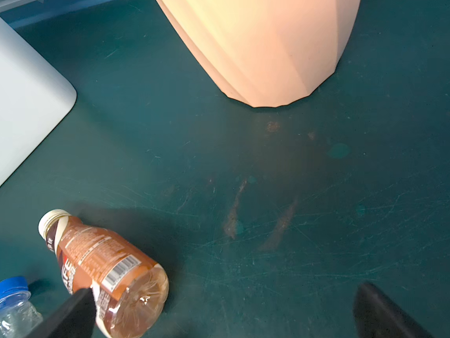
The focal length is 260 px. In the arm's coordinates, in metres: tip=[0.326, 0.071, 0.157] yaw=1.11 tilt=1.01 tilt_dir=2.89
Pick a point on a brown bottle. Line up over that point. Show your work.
Brown bottle: pixel (102, 263)
Going straight down, the gripper lands at: (265, 306)
Offset right in the image ~ -0.118 m
Offset up in the image ~ 0.029 m
Image right, in the arm's axes = (cos(yaw), sin(yaw)) = (cos(1.11), sin(1.11)) = (0.445, 0.896)
Image up, in the arm's axes = (-sin(yaw), cos(yaw)) = (-0.896, 0.445)
Move = offset right * image right + offset up * image up = -0.118 * (0.445, 0.896) + 0.029 * (-0.896, 0.445) = (-0.078, -0.093) m
Goal = tip + move = (0.326, 0.071) + (-0.078, -0.093) = (0.248, -0.022) m
Length of the move = sqrt((-0.078)**2 + (-0.093)**2) = 0.121 m
Lined up already (within 0.02 m)? 0.121 >= 0.02, so no
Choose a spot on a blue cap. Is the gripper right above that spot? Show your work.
Blue cap: pixel (13, 285)
Going straight down, the gripper lands at: (265, 306)
Offset right in the image ~ -0.254 m
Offset up in the image ~ 0.020 m
Image right, in the arm's axes = (cos(yaw), sin(yaw)) = (cos(1.11), sin(1.11)) = (0.445, 0.896)
Image up, in the arm's axes = (-sin(yaw), cos(yaw)) = (-0.896, 0.445)
Move = offset right * image right + offset up * image up = -0.254 * (0.445, 0.896) + 0.020 * (-0.896, 0.445) = (-0.131, -0.219) m
Goal = tip + move = (0.326, 0.071) + (-0.131, -0.219) = (0.195, -0.148) m
Length of the move = sqrt((-0.131)**2 + (-0.219)**2) = 0.255 m
Lined up (within 0.02 m)? 0.255 >= 0.02, so no
